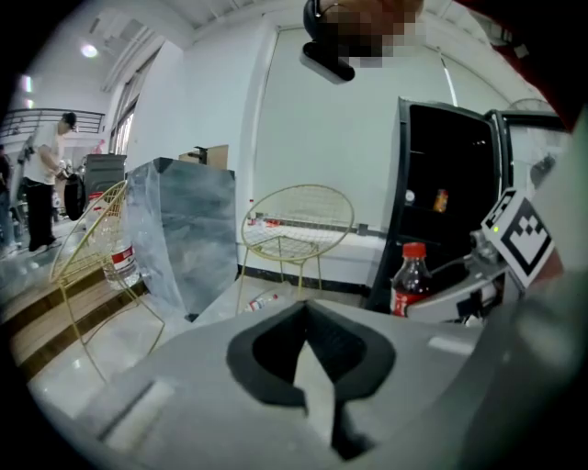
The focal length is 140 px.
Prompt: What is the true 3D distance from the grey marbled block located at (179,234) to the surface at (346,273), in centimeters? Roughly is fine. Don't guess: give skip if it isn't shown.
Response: 99 cm.

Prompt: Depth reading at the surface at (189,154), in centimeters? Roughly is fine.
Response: 69 cm.

